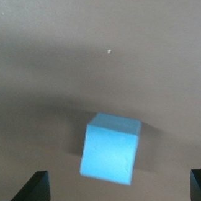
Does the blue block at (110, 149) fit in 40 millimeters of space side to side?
no
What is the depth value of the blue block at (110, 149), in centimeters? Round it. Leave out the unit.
27
